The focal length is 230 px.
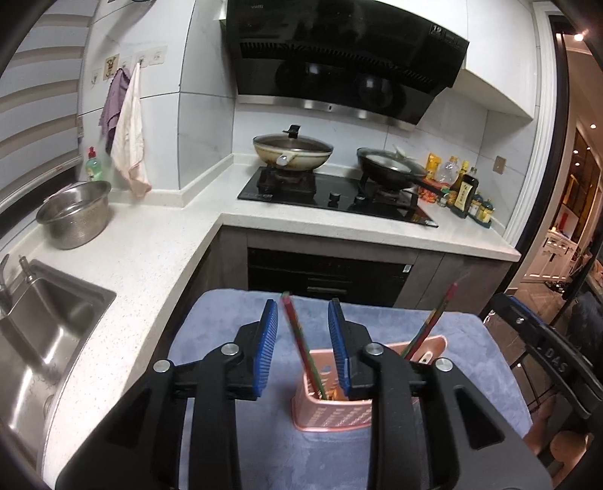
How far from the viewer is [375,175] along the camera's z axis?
0.881 meters

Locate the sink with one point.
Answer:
[38, 320]

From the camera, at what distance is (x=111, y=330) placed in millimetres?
270

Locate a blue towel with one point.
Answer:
[226,339]

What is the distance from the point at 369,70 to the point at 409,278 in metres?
0.874

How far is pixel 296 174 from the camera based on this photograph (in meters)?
0.920

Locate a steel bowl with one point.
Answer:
[75, 215]

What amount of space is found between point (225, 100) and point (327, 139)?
541 mm

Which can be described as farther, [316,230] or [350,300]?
[350,300]

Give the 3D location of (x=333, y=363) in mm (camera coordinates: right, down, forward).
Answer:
(36, 136, 240)

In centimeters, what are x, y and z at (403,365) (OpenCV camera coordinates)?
(3.5, 4.2, 6.7)

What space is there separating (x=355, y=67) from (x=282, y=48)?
12.21 inches

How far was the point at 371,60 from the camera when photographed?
657 millimetres

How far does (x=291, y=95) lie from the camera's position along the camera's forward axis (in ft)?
2.979

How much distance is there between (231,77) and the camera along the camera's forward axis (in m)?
0.825

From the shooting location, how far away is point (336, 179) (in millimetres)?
1081

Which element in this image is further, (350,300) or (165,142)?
(350,300)

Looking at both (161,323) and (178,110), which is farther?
(178,110)

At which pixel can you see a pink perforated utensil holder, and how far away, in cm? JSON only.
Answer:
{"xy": [328, 415], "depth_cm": 20.4}

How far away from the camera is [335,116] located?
3.384 feet

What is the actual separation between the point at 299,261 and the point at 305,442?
1.931ft

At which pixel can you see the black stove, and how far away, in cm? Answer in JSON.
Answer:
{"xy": [332, 200], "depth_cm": 81.9}
